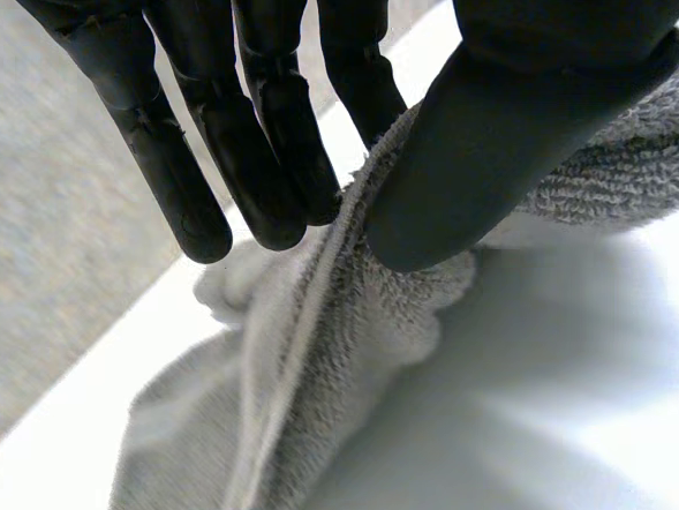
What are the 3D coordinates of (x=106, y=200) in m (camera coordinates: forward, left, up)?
(0.678, 0.352, 0.083)

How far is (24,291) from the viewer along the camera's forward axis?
635mm

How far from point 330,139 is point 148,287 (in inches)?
14.99

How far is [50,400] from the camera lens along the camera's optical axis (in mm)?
635

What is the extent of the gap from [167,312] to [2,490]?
0.269m

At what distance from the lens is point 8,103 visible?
60.2 centimetres

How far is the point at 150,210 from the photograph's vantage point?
712 mm

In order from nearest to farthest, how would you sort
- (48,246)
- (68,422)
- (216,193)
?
1. (68,422)
2. (48,246)
3. (216,193)

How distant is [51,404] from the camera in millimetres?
624

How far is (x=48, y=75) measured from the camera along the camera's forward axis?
62.2 centimetres

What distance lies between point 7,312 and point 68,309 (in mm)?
74

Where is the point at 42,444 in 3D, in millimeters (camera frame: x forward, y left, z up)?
(543, 361, -231)

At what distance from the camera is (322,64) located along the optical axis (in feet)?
2.763

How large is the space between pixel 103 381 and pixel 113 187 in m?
0.286

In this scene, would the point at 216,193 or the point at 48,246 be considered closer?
the point at 48,246

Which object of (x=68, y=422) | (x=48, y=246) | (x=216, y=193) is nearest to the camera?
(x=68, y=422)

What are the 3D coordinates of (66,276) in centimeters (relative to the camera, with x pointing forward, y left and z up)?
(66.0, 40.3, -3.1)

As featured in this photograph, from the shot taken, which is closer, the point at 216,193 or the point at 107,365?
the point at 107,365

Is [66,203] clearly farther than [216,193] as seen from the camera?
No

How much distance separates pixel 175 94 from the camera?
0.711 metres

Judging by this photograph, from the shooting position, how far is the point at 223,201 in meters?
0.771

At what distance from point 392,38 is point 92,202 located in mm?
648

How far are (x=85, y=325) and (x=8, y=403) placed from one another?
0.471 ft
